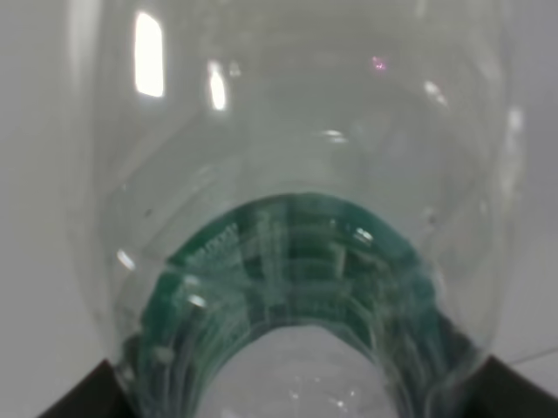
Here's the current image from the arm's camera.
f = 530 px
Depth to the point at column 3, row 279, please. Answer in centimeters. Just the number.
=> 29.8
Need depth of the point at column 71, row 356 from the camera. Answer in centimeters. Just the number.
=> 30.9
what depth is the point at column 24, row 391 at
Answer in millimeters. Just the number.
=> 305
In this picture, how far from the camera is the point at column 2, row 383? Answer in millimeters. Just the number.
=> 302
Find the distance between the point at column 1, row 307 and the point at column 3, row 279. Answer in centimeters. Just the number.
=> 1.6
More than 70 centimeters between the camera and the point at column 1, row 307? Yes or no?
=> No
